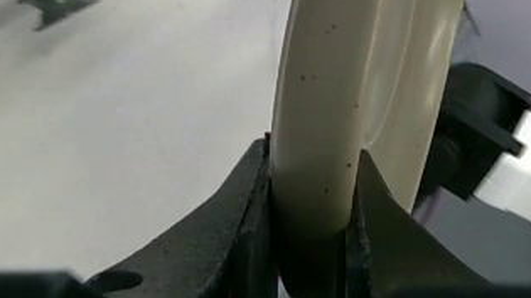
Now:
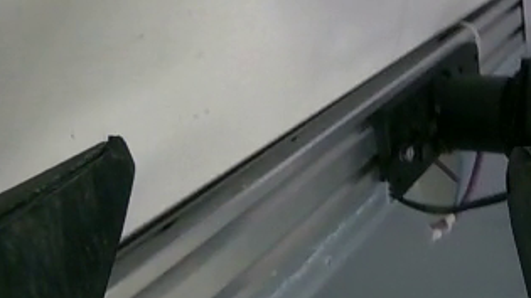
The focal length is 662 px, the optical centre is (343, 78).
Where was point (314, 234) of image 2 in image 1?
out of view
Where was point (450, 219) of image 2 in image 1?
hidden
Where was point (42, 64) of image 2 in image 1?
out of view
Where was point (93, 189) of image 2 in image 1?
on the gripper
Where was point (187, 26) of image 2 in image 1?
out of view
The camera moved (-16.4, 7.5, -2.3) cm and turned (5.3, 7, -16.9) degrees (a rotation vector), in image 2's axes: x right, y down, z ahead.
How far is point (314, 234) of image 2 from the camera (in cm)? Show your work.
Match in image 1: out of view, so can't triangulate
Depth by eye ≈ 40.0 cm
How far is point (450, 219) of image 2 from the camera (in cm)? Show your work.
Match in image 1: hidden, so can't triangulate
Depth by eye ≈ 59.5 cm
